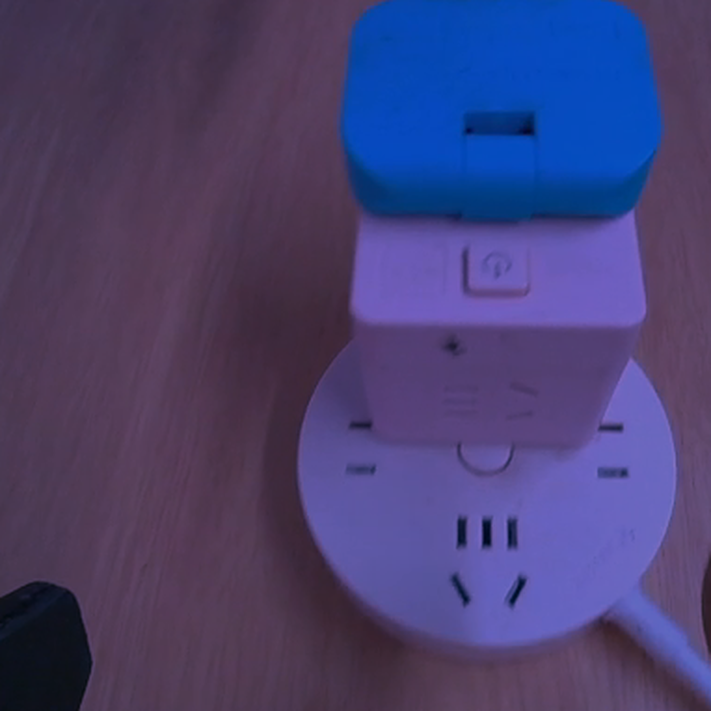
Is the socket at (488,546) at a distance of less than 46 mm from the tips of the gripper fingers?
no

